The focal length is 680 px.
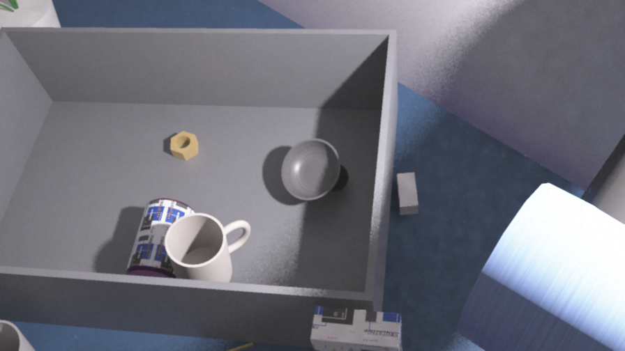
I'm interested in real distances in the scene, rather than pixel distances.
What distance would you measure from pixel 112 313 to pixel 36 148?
386 millimetres

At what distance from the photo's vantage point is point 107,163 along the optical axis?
3.535 feet

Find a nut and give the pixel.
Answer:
(182, 141)

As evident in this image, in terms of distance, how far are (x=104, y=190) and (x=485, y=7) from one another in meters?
0.625

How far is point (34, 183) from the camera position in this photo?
3.520 feet

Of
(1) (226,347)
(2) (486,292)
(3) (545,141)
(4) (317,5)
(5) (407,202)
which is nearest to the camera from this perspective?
(2) (486,292)

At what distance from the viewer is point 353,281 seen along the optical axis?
3.003 ft

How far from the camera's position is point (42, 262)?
0.990 meters

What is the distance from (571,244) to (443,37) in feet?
2.325

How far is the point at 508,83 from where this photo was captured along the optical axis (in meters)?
0.996

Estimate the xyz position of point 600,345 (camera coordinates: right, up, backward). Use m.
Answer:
(0.148, -0.087, -0.348)

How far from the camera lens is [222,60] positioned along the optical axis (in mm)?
1021

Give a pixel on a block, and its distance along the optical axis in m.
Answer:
[407, 193], 0.956 m

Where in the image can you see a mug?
(201, 246)

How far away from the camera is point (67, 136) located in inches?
44.05

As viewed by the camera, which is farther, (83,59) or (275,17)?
(275,17)

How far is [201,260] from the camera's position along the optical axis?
2.969 feet

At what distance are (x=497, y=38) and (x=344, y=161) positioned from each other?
0.281 meters

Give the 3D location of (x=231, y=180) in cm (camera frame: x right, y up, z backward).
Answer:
(-12.4, -0.7, -103.1)

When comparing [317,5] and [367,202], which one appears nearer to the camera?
[367,202]

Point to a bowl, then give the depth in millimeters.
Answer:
(310,169), 975 millimeters
